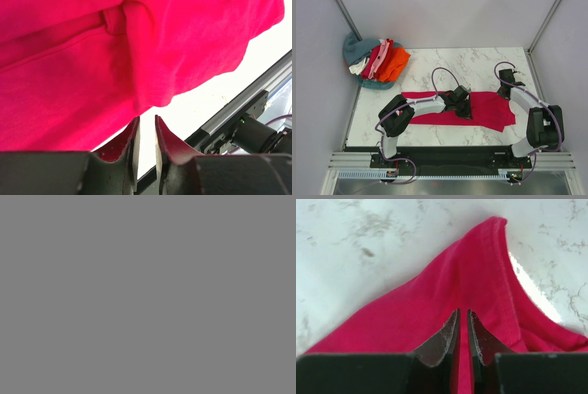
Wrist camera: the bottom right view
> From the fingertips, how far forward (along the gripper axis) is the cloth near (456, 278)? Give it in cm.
4.4
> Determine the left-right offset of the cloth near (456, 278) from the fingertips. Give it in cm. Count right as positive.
-0.6
